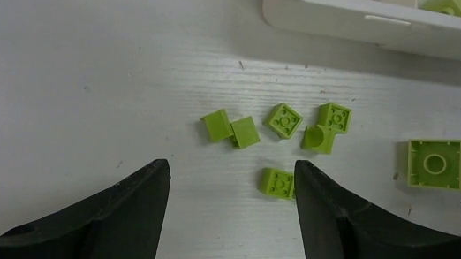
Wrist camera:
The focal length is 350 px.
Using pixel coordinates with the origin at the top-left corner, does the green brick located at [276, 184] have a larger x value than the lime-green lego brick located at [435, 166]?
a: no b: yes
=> a: no
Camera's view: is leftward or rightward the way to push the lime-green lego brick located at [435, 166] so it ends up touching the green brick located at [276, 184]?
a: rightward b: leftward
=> b: leftward
